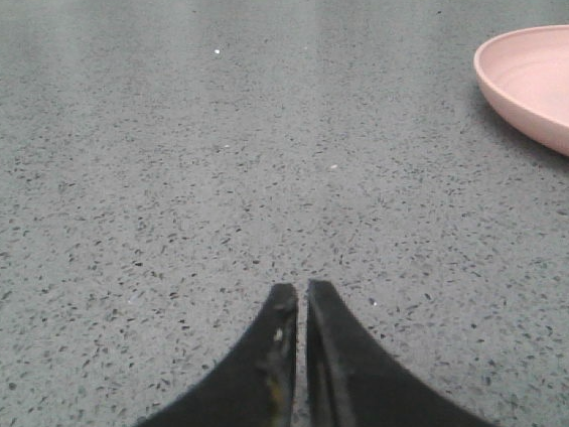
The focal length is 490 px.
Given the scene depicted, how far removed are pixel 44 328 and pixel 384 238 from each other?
13.2 centimetres

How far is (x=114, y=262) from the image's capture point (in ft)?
0.665

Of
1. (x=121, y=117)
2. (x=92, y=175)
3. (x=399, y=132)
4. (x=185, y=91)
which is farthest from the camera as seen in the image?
(x=185, y=91)

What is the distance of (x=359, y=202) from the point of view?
0.232 meters

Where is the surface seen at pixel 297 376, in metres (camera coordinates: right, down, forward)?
(0.003, 0.034, 0.105)

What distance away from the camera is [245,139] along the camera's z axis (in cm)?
28.7

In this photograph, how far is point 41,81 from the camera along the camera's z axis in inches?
14.48

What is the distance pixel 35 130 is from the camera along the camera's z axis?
30.1cm

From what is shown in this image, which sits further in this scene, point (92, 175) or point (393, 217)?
point (92, 175)

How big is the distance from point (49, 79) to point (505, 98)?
31.2cm

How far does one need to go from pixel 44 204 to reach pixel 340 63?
246 millimetres

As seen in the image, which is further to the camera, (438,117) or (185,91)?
(185,91)

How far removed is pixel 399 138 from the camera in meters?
0.284

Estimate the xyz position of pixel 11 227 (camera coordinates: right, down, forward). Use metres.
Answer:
(-0.119, 0.006, 0.223)

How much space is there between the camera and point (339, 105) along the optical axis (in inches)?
12.74

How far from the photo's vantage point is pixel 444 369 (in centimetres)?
15.7

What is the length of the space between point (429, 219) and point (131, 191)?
14.2 cm

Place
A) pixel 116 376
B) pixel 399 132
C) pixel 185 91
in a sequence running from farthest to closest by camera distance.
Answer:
1. pixel 185 91
2. pixel 399 132
3. pixel 116 376

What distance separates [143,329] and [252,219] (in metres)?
0.071

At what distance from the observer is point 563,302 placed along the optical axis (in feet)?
0.583

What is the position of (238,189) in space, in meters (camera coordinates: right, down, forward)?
(-0.023, -0.012, 0.243)

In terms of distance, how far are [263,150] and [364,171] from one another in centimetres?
5.8
